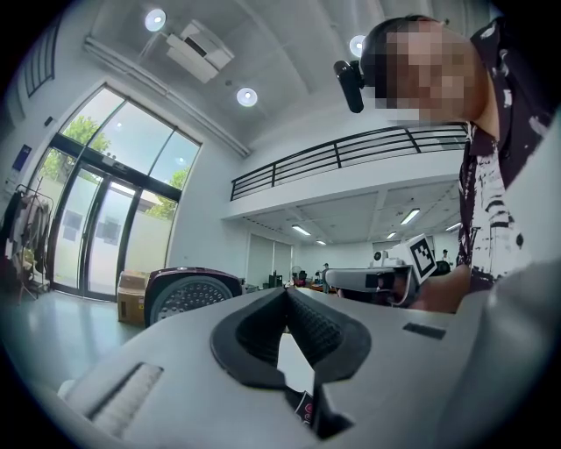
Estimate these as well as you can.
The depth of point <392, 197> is 2.47 m.
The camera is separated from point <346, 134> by 2.51 m.
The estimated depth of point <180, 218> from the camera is 2.72 m.
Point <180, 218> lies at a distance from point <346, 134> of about 4.36 m.
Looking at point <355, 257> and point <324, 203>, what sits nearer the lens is point <324, 203>.
